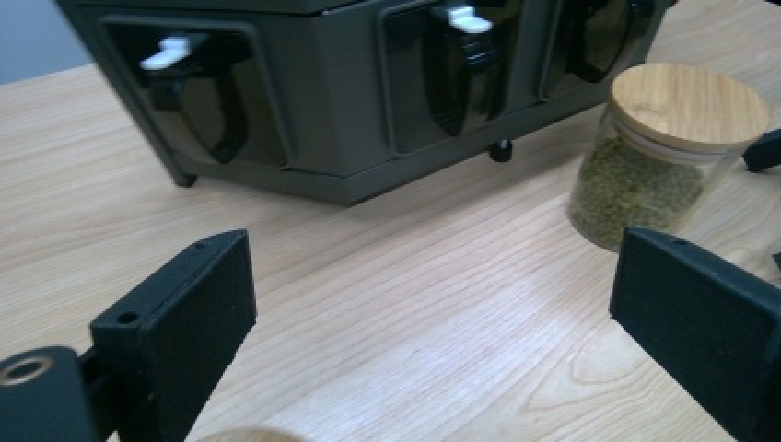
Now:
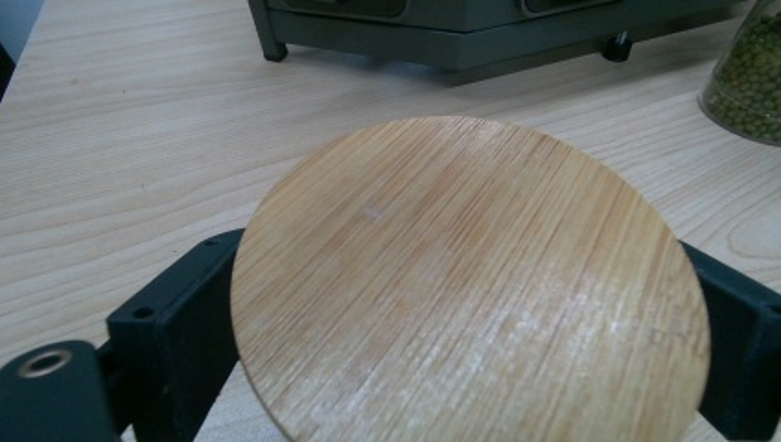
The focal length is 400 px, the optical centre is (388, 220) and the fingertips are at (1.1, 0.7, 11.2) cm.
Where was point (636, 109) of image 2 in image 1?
[512, 220]
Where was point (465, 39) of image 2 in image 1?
[347, 182]
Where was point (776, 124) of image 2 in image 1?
[618, 241]
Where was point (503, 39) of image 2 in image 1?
[384, 173]
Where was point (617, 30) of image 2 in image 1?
[496, 140]
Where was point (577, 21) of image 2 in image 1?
[452, 146]
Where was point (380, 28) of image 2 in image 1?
[272, 171]
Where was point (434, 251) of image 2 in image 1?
out of view
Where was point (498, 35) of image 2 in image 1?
[378, 172]
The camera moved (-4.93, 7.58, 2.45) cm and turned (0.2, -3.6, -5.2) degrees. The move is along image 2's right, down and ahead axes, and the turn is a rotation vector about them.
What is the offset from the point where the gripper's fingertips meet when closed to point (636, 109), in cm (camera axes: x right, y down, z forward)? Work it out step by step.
Match in image 1: (512, 220)
Lens distortion: small
Without the rotation = (512, 220) rotated by (-0.2, 3.6, 5.2) degrees = (540, 234)
Disparity in y = 234 - 109 = 125 px
Pixels from centre = 234 - 220 = 14 px
Depth = (focal length · move down - pixels from centre · move ahead) / disparity = (400 · 7.58 - 14 · 2.45) / 125 = (3032 - 34.3) / 125 = 2997.7 / 125 = 24.0 cm
Right of the camera = (x - centre x) · depth / focal length = (636 - 388) · 24.0 / 400 = 14.9 cm
Down from the camera = (y - centre y) · depth / focal length = (109 - 220) · 24.0 / 400 = -6.7 cm
From the fingertips = (right, down, depth) - fingertips = (14.9, -6.7, 24.0) - (1.1, 0.7, 11.2) = (13.8, -7.4, 12.8) cm
Between the fingers? no
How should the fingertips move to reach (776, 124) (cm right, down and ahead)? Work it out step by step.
Match in image 1: (618, 241)
Lens distortion: small
Without the rotation = (618, 241) rotated by (-0.2, 3.6, 5.2) degrees = (650, 266)
Disparity in y = 266 - 124 = 142 px
Pixels from centre = 266 - 220 = 46 px
Depth = (focal length · move down - pixels from centre · move ahead) / disparity = (400 · 7.58 - 46 · 2.45) / 142 = (3032 - 112.7) / 142 = 2919.3 / 142 = 20.6 cm
Right of the camera = (x - centre x) · depth / focal length = (776 - 388) · 20.6 / 400 = 20.0 cm
Down from the camera = (y - centre y) · depth / focal length = (124 - 220) · 20.6 / 400 = -4.9 cm
From the fingertips = (right, down, depth) - fingertips = (20.0, -4.9, 20.6) - (1.1, 0.7, 11.2) = (18.9, -5.6, 9.4) cm
Between the fingers? no
